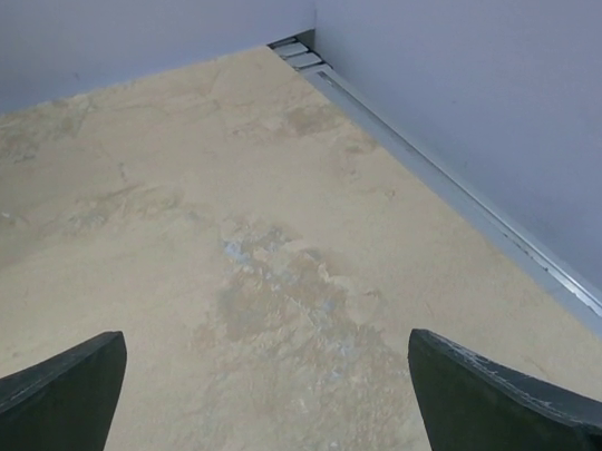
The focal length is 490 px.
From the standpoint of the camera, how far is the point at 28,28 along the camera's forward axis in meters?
0.40

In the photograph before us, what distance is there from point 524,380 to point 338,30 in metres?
0.47

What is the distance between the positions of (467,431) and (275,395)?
161mm

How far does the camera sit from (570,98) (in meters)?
0.32

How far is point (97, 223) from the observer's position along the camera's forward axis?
33.4cm

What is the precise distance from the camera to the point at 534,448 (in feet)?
0.26

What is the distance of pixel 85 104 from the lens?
0.44 meters

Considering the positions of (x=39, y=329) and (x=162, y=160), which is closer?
(x=39, y=329)

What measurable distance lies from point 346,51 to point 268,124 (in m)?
0.15

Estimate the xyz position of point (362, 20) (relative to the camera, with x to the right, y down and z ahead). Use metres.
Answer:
(0.059, -0.199, 0.470)

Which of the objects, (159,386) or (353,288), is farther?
(353,288)

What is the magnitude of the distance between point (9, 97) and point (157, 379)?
32.4 centimetres

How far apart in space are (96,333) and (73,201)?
12.1cm

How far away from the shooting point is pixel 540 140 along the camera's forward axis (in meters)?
0.35

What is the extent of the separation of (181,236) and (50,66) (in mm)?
237

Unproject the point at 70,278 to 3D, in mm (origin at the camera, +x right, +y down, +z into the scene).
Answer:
(-147, 34, 299)

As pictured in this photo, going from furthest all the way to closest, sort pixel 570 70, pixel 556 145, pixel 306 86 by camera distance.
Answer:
1. pixel 306 86
2. pixel 556 145
3. pixel 570 70

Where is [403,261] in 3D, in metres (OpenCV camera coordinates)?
(0.065, 0.023, 0.318)

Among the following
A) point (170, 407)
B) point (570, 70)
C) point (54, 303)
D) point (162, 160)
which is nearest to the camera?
point (170, 407)

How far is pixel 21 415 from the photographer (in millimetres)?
81

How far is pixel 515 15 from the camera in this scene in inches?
12.83

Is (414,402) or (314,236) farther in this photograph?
(314,236)

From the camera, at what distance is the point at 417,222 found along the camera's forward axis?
0.34 meters
